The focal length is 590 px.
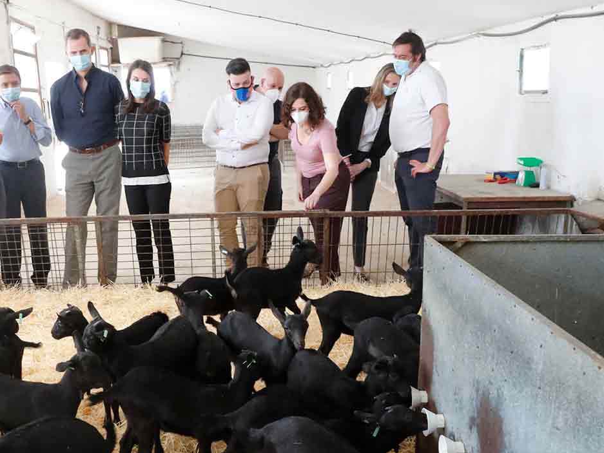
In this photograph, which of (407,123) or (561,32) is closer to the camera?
(407,123)

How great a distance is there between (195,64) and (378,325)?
650 inches

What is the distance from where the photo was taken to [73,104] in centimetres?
403

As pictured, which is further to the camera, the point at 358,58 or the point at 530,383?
the point at 358,58

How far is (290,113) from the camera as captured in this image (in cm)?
399

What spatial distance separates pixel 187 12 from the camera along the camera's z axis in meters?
10.0

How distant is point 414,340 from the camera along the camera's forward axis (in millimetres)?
2627

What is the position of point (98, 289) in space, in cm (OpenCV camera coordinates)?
(-136, 42, 390)

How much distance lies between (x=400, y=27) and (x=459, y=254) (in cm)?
515

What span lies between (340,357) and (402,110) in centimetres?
166

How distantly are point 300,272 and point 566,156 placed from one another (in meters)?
2.55

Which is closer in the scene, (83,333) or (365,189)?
(83,333)

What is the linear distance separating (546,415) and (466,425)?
418 millimetres

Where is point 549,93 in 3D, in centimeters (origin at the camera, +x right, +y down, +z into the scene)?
(203, -109, 482)

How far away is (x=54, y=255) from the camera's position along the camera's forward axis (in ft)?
12.3

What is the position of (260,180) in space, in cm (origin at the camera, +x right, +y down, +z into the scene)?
(-29, -33, 417)

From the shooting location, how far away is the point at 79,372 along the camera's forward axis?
6.86 feet

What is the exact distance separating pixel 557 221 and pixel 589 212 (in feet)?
1.69

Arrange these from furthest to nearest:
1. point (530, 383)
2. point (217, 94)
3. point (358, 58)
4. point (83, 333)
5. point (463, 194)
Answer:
point (217, 94)
point (358, 58)
point (463, 194)
point (83, 333)
point (530, 383)

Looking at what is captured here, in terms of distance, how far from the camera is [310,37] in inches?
386

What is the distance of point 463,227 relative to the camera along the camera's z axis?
151 inches

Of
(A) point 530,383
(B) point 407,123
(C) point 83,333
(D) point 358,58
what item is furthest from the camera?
(D) point 358,58

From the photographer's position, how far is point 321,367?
7.64 feet
